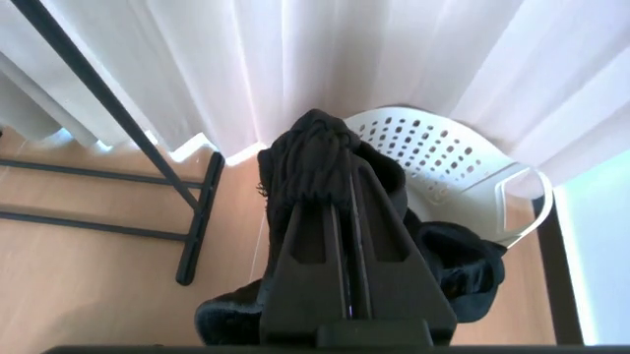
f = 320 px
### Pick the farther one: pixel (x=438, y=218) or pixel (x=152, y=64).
pixel (x=438, y=218)

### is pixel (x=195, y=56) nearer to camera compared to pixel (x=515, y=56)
nope

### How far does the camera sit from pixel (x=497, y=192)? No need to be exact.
707 millimeters

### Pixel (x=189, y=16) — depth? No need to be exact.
588 millimeters

